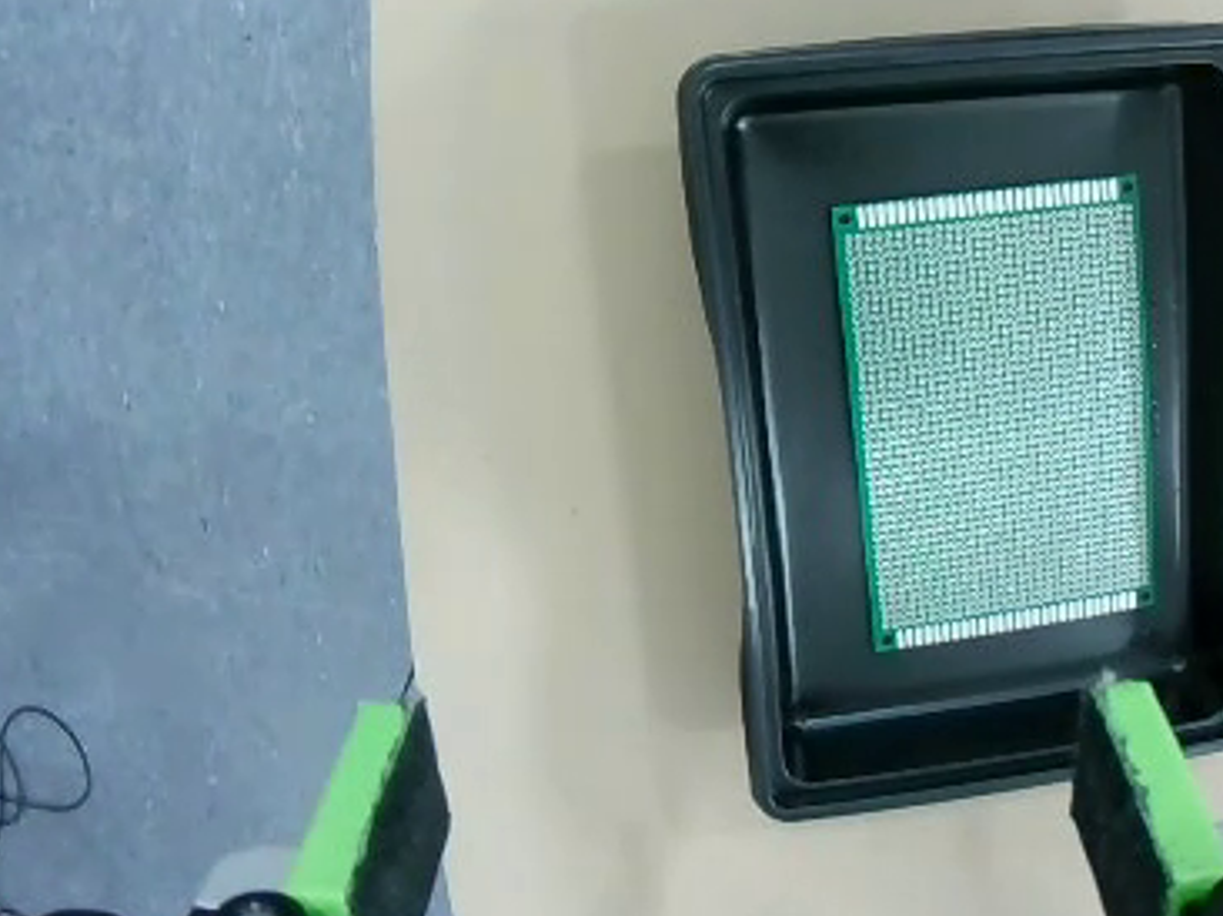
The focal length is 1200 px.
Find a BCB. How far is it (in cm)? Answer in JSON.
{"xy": [994, 412], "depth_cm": 30.5}
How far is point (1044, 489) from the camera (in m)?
0.311
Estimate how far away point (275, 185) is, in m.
1.120
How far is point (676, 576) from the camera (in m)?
0.309
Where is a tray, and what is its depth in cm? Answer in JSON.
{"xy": [750, 469], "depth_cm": 27.4}
